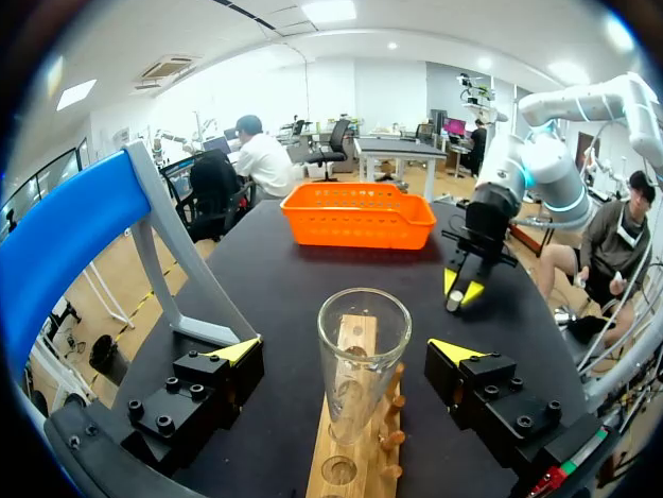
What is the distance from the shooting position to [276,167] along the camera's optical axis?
62.25 inches

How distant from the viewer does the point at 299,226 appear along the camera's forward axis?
0.431m

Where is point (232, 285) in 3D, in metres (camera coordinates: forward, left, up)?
(0.372, 0.177, -0.063)

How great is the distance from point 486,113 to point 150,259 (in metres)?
2.365

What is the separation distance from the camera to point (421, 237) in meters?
0.399

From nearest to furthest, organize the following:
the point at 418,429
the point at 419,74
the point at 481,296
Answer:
the point at 418,429, the point at 481,296, the point at 419,74

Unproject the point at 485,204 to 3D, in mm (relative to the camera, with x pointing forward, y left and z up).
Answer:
(246, -204, 63)

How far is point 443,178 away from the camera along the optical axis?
3.568 meters

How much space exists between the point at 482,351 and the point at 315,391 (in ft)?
0.714

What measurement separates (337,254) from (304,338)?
0.628ft

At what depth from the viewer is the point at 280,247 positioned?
18.18 inches

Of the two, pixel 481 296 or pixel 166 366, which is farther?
pixel 481 296

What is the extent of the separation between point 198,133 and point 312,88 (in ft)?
9.897

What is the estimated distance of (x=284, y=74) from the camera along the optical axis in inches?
155.72

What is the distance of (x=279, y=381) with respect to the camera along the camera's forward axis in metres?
0.225

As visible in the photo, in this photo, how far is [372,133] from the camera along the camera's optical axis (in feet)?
10.508

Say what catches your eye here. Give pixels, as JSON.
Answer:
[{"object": "test tube", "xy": [364, 314]}]

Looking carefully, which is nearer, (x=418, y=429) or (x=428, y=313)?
(x=418, y=429)
